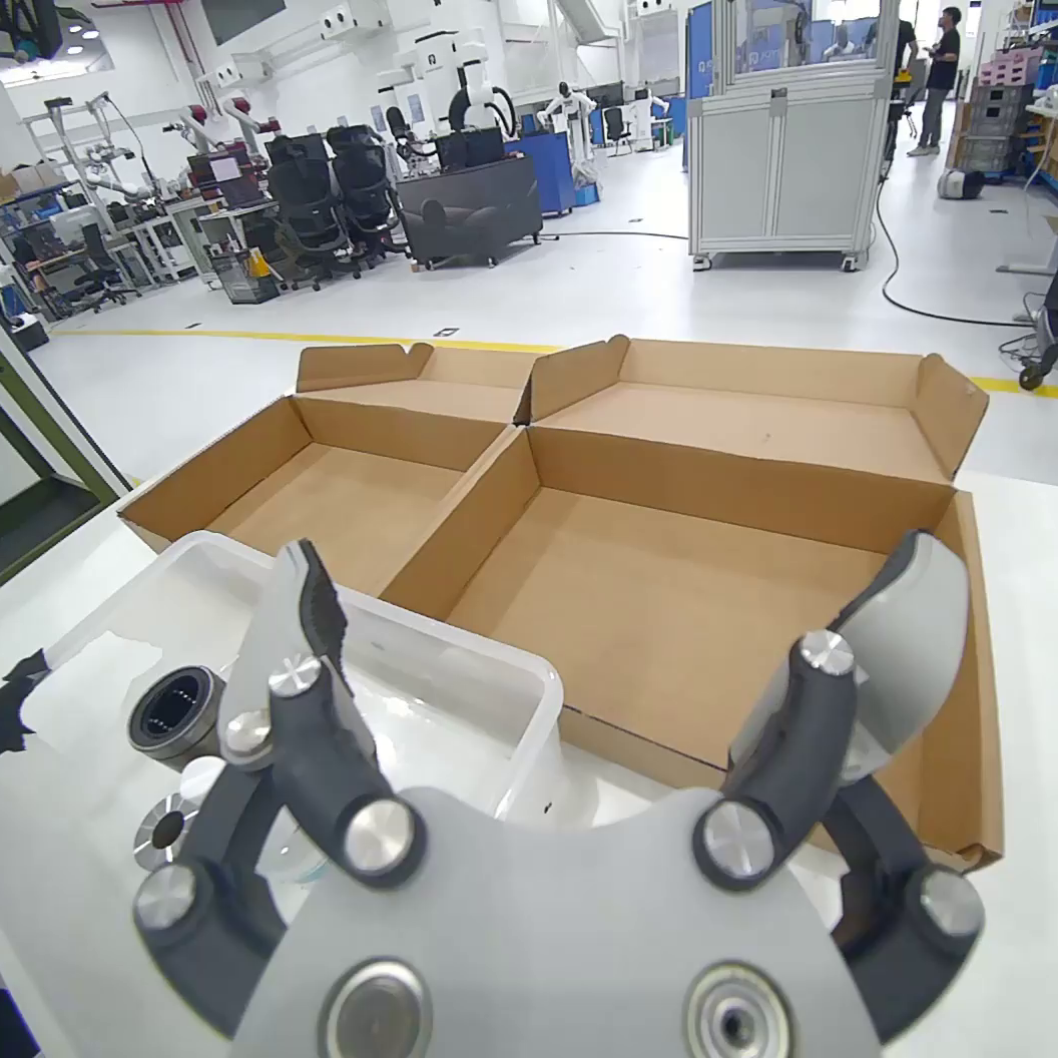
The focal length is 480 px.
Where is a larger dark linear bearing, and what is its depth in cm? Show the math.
Position in the image: (171, 721)
Endpoints: (171, 766), (179, 668)
Apparent span = √((179 − 171)² + (766 − 668)²) = 98 px
Actual span ≈ 5.4 cm
Depth = focal length × actual span ÷ apparent span = 480 × 5.4 ÷ 98 = 26.4 cm
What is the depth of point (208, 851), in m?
0.069
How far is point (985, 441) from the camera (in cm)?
122.2
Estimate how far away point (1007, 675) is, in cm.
26.3
